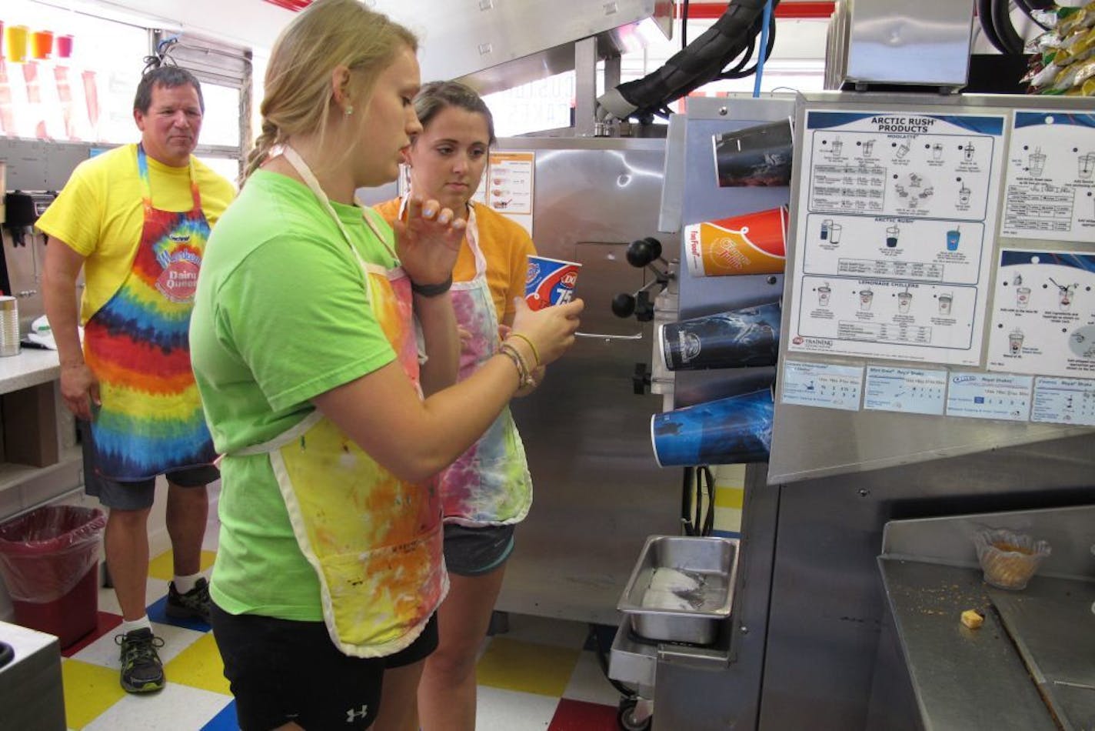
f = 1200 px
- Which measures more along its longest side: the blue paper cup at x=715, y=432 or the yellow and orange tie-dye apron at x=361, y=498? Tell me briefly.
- The yellow and orange tie-dye apron.
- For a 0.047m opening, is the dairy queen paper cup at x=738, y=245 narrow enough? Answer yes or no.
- No.
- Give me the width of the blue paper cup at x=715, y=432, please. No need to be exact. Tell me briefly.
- 0.1m
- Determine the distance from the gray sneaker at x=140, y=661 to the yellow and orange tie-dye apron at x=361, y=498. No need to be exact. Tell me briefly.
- Somewhere around 1.5m.
